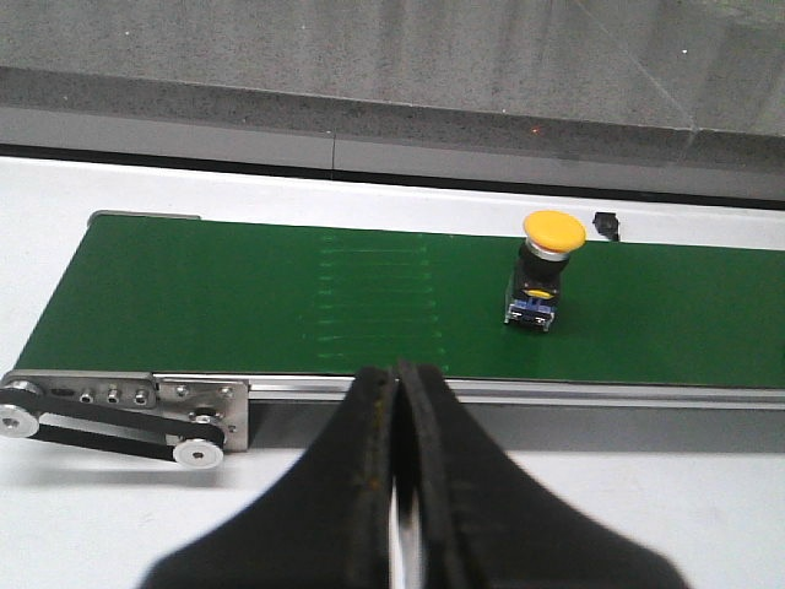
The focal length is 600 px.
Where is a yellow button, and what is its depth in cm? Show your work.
Pixel: (557, 232)
Edges: (523, 223), (585, 238)
Apparent size = √((585 − 523)² + (238 − 223)²) = 64 px
Real size ≈ 3.8 cm
Depth = focal length × real size / apparent size = 600 × 3.8 / 64 = 35.6 cm
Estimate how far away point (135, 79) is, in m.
0.571
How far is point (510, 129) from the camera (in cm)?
61.6
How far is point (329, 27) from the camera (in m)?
0.740
